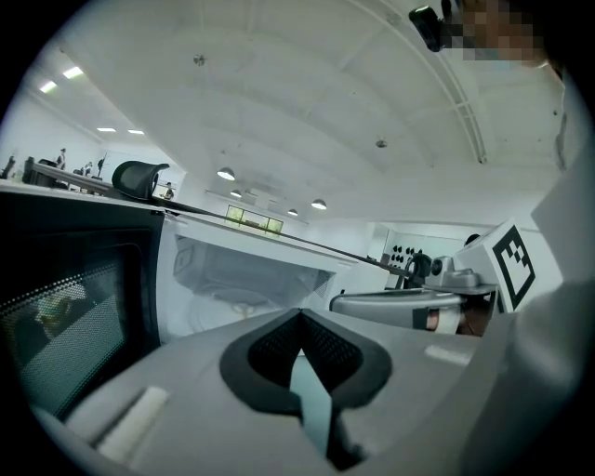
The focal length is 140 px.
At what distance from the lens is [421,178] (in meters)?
2.378

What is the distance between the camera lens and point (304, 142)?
2744mm

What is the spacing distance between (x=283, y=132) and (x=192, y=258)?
10.622 ft

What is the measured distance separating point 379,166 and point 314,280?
3533 mm

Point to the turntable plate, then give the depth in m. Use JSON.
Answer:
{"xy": [233, 306], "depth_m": 0.315}

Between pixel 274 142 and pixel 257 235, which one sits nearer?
pixel 257 235

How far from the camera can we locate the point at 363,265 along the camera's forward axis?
0.255 metres

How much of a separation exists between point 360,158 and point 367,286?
11.099 ft

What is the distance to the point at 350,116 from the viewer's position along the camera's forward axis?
1.942 metres

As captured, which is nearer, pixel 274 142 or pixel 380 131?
pixel 380 131

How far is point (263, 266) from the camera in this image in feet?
1.512

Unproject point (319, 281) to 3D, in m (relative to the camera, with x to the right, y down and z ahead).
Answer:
(0.045, 0.093, 0.298)

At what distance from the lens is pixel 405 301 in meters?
0.072

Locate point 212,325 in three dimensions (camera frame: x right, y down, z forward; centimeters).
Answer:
(-16.9, 17.2, 22.4)

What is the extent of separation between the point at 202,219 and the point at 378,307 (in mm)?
213

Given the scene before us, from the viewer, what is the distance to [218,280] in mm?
410

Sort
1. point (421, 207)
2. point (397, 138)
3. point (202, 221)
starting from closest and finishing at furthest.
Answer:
1. point (202, 221)
2. point (397, 138)
3. point (421, 207)

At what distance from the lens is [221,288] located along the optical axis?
14.89 inches
